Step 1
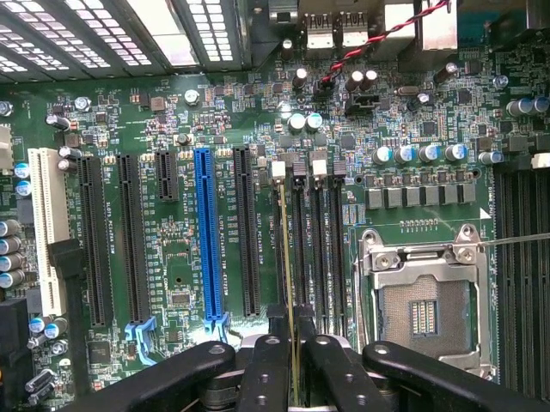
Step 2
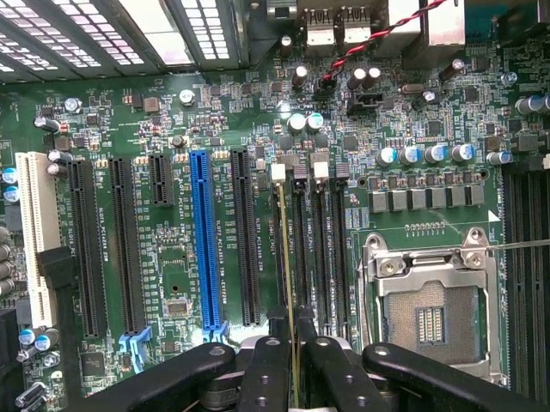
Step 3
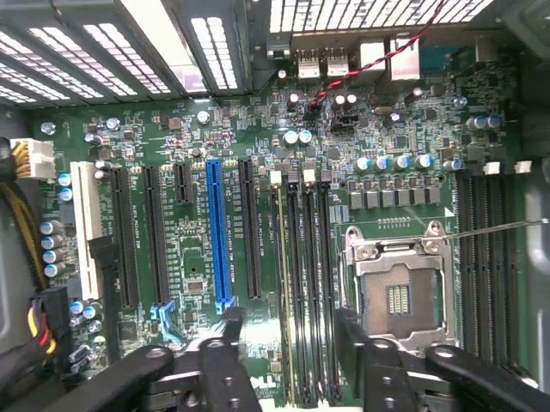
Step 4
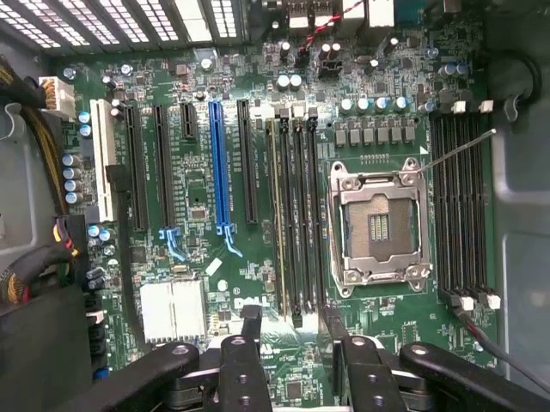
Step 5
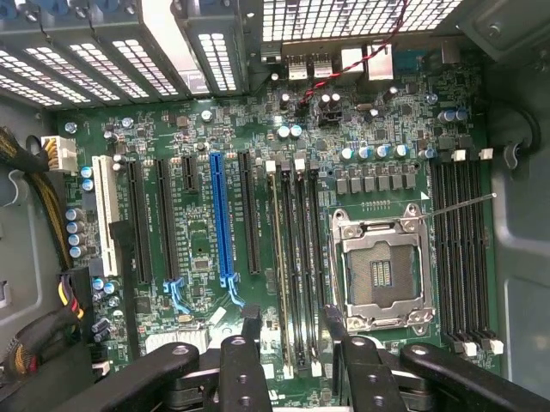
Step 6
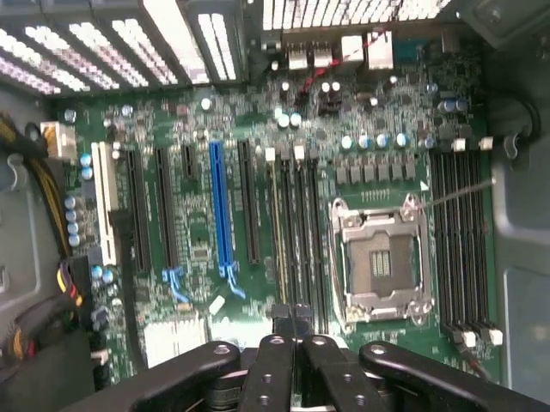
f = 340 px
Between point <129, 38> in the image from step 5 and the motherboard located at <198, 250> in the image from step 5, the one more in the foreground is point <129, 38> in the image from step 5.
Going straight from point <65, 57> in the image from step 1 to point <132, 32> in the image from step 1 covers 43 mm.
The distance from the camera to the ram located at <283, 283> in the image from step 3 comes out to 224 mm.
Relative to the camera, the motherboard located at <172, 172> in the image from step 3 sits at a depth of 221 mm.
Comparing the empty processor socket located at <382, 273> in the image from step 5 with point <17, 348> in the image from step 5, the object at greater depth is the empty processor socket located at <382, 273> in the image from step 5.
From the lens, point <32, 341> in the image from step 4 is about 179 mm away.
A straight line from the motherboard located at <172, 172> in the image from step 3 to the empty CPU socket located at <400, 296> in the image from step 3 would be 172 mm long.
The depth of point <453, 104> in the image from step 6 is 249 mm.
